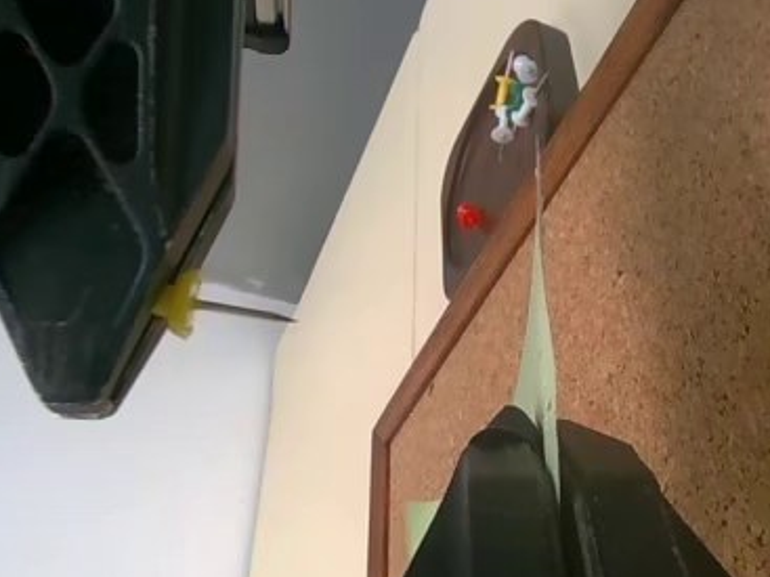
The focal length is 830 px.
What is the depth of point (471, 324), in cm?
28.8
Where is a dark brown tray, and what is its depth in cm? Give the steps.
Pixel: (485, 171)
Edge pixels: (443, 238), (561, 32)
Span in the image = √((561 - 443)² + (238 - 32)²) = 237 px
Actual span ≈ 9.3 cm
Distance = focal length · actual span / span in the image = 830 · 9.3 / 237 = 32.6 cm
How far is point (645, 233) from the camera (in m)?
0.187
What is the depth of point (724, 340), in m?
0.151
